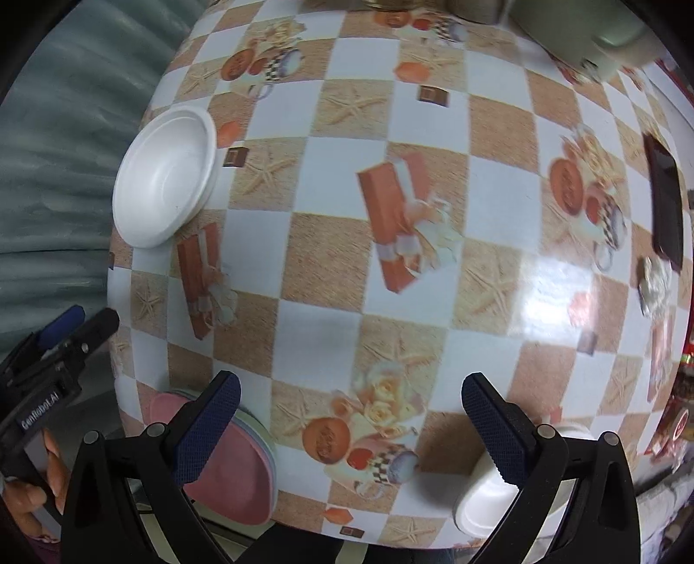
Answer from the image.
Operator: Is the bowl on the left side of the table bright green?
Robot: No, it is white.
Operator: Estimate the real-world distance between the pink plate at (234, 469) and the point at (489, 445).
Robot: Somewhere around 23.1 centimetres.
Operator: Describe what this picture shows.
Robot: A gripper is held over a table with a patterned checkered cloth, with white dishes, a stack topped by a pink plate, and a dark phone-like object around the edges.
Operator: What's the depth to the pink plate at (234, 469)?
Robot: The camera is 19.9 centimetres from the pink plate at (234, 469).
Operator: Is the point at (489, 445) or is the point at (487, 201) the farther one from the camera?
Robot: The point at (487, 201), I'd say.
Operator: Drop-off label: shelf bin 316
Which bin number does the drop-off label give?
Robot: Bin 316
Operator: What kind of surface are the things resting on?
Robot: They are on a table covered with a brown and white checkered tablecloth printed with starfish and gift boxes.
